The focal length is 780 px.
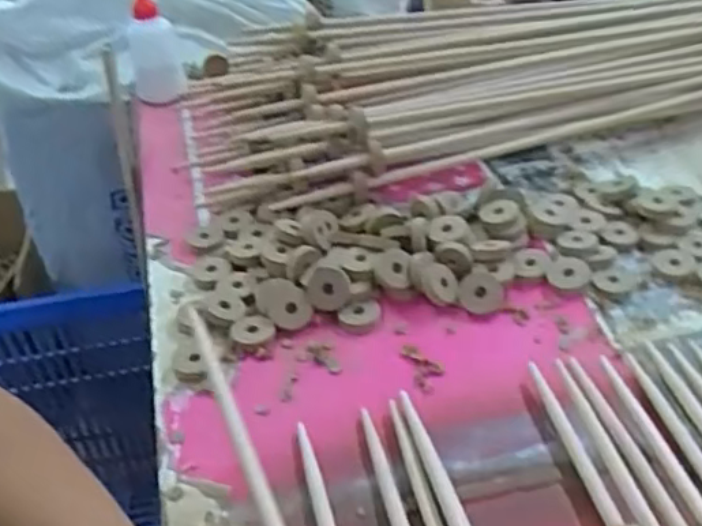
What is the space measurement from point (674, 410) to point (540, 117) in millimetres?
379

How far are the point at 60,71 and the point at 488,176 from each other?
2.064 ft

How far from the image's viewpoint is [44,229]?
1.292m

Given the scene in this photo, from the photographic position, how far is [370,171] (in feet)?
2.516

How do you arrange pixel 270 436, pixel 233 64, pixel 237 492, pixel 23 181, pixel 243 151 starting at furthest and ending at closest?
pixel 23 181
pixel 233 64
pixel 243 151
pixel 270 436
pixel 237 492

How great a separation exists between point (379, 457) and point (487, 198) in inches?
11.43

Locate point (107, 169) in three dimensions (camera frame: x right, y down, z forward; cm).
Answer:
(-33.6, -12.8, 110.1)

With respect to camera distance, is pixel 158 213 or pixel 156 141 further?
pixel 156 141

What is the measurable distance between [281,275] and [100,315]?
60.5cm

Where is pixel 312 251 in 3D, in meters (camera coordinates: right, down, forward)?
(-0.032, -0.010, 0.673)

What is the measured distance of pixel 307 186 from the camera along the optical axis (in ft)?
2.508

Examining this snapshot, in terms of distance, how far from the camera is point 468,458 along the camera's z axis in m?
0.513

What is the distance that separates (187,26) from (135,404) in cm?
56.7

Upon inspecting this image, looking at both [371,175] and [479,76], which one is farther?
[479,76]

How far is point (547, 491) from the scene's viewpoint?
1.607 ft

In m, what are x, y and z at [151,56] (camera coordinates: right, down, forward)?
(-0.259, -0.268, 1.047)

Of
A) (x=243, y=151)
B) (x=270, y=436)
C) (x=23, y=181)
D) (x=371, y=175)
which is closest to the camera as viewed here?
(x=270, y=436)

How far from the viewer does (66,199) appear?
3.942ft

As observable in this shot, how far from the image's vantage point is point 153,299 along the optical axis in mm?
698

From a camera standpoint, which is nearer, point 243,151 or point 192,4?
point 243,151

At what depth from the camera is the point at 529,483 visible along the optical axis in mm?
498

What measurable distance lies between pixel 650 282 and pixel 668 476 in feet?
0.674

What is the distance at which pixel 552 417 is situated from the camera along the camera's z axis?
0.535 meters
